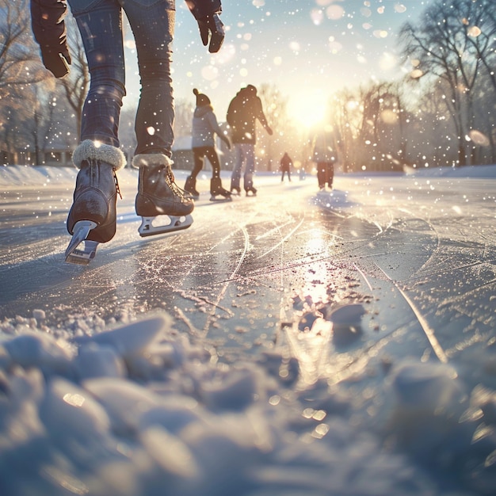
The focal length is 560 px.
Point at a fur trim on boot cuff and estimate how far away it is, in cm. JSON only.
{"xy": [98, 154], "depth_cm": 152.9}
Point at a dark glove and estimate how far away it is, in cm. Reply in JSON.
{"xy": [213, 32], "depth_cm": 185.5}
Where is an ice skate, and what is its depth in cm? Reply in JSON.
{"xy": [93, 200], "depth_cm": 147.6}
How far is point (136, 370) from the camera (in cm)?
92.0
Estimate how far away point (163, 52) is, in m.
1.735
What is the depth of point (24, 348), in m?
0.926
